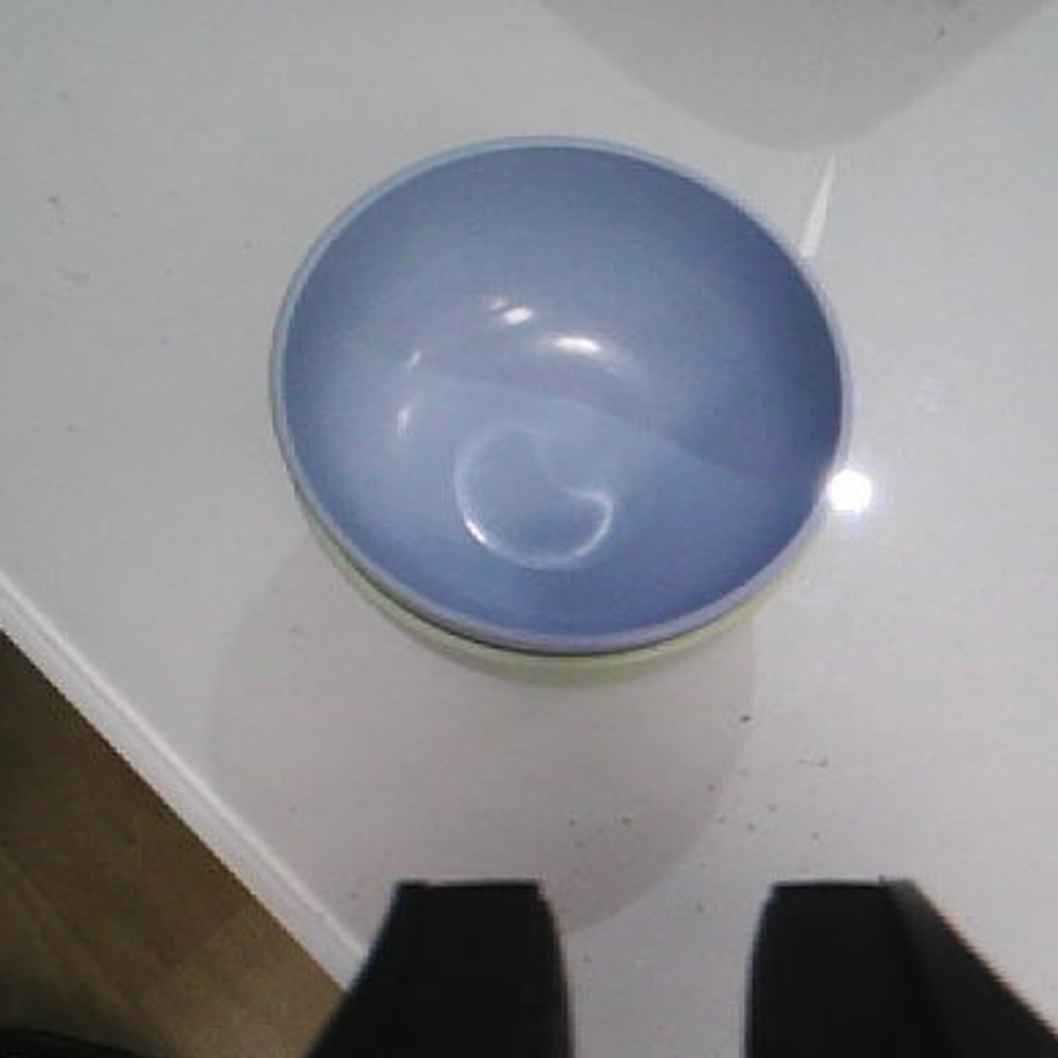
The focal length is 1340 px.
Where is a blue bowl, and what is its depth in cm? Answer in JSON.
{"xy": [560, 394], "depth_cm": 37.3}
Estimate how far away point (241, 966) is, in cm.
103.2
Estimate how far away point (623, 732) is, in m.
0.354
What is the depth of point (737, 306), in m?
0.349
